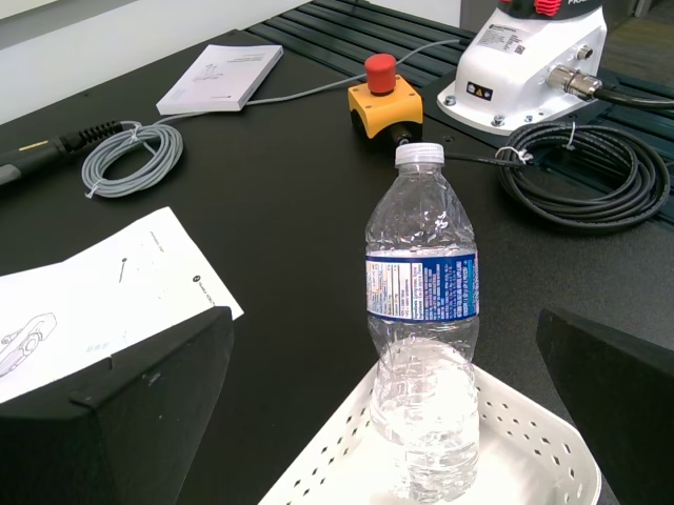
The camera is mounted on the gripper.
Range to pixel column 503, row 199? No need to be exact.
Around 17 inches
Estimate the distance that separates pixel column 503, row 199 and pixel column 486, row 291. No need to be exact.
Around 5 inches
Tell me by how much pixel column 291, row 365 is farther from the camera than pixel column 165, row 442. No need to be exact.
Around 11 inches
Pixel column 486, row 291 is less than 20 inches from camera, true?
Yes
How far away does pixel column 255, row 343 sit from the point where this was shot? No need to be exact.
Around 14 inches
